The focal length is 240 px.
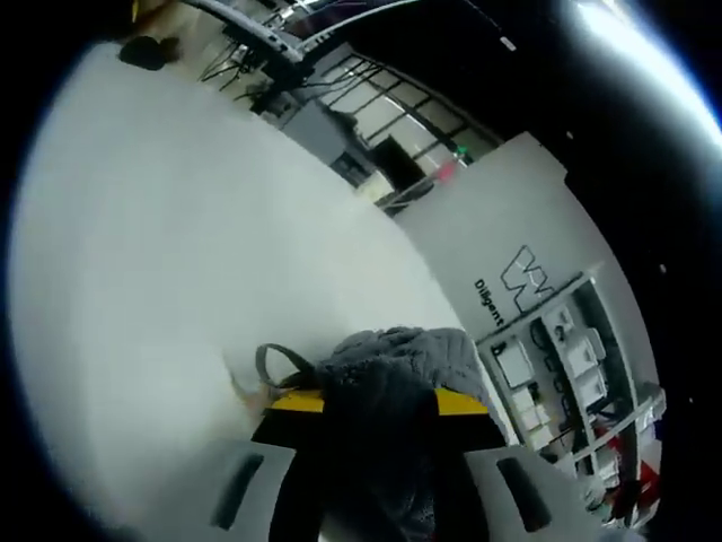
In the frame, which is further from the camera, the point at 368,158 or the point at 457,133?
the point at 457,133

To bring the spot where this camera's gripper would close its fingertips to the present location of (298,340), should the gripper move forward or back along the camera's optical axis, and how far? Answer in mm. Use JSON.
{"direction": "forward", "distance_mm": 32}

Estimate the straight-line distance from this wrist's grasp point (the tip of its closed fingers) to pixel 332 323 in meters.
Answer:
0.095

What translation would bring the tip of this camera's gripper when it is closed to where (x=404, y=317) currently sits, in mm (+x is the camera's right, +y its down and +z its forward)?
(35, 1, 243)

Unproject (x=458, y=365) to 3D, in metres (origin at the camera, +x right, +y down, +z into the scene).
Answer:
(0.050, 0.050, 0.131)

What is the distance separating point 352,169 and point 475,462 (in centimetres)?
220.2

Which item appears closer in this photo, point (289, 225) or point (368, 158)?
point (289, 225)

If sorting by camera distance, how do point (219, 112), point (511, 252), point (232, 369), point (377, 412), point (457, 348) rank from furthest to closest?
1. point (511, 252)
2. point (219, 112)
3. point (457, 348)
4. point (232, 369)
5. point (377, 412)

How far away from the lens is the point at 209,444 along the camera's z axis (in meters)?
0.067

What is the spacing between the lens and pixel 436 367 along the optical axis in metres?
0.116

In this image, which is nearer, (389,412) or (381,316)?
(389,412)

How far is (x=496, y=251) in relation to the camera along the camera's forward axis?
227.8cm

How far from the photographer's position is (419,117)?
3.298 m

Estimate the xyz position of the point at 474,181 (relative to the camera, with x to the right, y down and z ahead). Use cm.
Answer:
(108.4, -110.0, 228.8)

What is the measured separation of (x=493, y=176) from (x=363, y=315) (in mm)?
2623

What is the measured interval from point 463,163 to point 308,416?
294.7cm

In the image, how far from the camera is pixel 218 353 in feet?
0.332

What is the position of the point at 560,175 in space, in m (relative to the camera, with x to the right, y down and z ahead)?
(2.080, -1.197, 1.884)

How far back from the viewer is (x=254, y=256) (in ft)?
0.548

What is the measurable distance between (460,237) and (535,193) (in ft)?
3.371

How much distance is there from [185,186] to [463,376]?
0.235m

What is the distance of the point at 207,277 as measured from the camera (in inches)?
4.68

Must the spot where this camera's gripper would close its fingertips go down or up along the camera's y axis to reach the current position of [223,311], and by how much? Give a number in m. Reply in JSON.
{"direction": "up", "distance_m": 0.038}

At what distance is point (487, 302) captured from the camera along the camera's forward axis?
90.39 inches

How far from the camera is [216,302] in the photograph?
117 mm

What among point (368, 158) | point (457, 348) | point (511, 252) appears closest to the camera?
point (457, 348)

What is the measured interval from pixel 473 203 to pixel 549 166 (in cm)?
110.1
